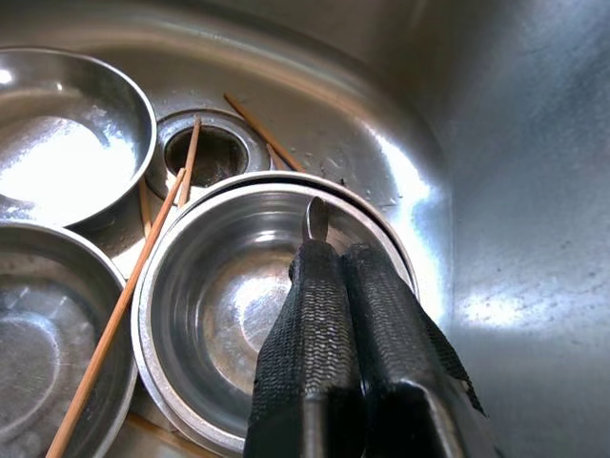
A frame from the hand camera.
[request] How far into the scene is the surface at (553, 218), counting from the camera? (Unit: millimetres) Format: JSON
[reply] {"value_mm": 189}
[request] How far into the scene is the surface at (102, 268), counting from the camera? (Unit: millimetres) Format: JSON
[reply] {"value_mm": 212}
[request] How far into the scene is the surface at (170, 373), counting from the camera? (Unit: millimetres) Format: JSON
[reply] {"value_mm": 182}
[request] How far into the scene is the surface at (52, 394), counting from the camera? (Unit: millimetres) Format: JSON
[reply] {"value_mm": 200}
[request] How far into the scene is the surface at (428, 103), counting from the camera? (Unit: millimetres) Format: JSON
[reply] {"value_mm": 304}
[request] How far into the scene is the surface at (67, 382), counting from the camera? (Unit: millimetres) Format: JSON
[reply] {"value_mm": 204}
